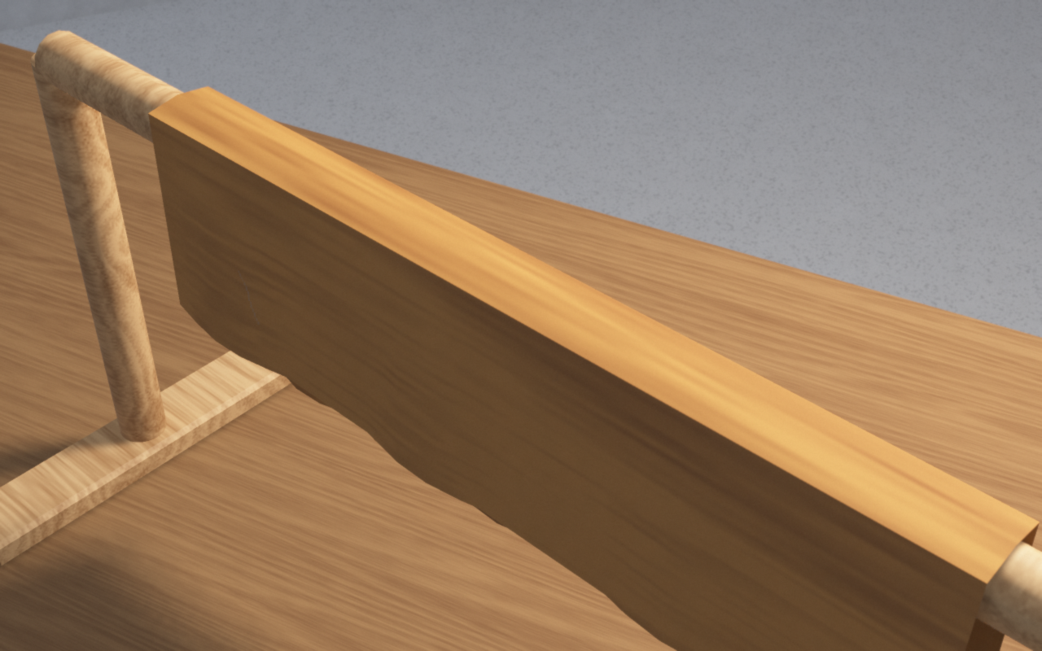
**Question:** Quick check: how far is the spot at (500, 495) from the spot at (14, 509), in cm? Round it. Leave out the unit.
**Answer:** 26

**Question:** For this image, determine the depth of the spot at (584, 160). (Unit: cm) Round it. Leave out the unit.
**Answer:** 230

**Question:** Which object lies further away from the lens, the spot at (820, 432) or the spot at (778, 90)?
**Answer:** spot at (778, 90)

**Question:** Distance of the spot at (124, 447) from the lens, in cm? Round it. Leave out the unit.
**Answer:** 59

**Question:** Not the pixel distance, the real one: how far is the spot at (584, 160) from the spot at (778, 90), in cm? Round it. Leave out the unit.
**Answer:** 42

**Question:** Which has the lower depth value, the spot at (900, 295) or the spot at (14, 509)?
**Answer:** spot at (14, 509)

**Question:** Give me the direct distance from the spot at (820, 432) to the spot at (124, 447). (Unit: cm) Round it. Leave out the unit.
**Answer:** 36

